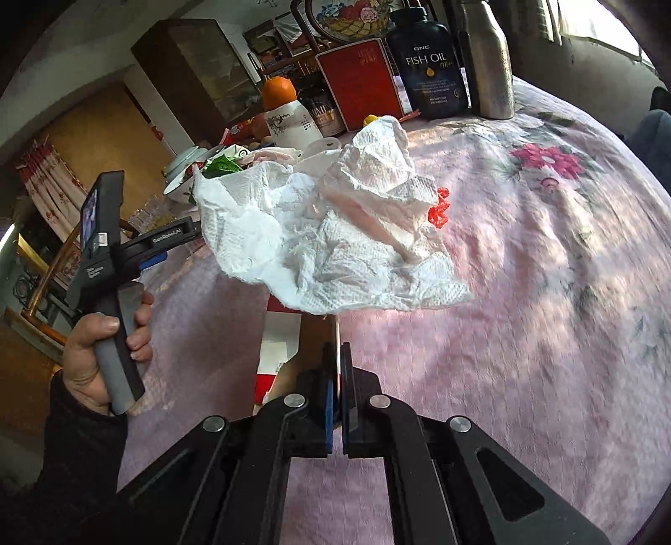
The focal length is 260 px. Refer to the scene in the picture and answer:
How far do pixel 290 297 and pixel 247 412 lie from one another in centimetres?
10.0

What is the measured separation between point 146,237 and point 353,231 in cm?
18.5

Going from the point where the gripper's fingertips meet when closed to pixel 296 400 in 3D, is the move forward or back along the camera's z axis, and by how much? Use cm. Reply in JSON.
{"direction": "back", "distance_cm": 5.1}

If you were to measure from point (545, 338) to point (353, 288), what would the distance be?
110mm

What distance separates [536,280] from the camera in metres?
0.124

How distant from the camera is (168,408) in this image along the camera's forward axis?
0.175 meters

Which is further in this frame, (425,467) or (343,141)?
(343,141)

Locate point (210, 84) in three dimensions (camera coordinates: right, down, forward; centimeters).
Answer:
(-116.6, -184.9, 161.9)

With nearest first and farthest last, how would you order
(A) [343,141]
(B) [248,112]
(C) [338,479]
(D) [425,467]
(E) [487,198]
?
(D) [425,467] < (C) [338,479] < (E) [487,198] < (A) [343,141] < (B) [248,112]

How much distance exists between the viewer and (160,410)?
177 mm

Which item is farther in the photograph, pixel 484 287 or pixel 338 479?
pixel 484 287

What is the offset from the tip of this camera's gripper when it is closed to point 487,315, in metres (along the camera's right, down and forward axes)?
(0.085, -0.019, 0.001)

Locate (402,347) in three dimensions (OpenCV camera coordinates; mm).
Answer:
(37, 36, 141)

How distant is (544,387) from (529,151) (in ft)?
0.792

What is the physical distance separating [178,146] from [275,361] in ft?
9.063

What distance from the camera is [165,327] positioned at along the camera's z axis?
241mm

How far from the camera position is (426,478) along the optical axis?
0.046m

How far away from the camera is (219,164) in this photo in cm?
22.1

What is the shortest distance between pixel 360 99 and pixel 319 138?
8.8 cm

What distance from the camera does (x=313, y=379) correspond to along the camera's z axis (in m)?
0.093

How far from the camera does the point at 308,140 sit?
0.341m

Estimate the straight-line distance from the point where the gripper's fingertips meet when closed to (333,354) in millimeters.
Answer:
26

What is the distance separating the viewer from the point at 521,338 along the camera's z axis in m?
0.112

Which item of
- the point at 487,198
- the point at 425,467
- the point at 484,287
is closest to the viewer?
the point at 425,467

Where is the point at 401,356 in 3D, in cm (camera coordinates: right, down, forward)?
(3.6, 4.0, 13.8)

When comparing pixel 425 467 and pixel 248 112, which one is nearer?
pixel 425 467

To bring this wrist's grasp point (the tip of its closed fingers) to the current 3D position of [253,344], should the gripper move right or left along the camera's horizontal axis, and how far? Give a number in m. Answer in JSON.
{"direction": "left", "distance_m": 0.063}
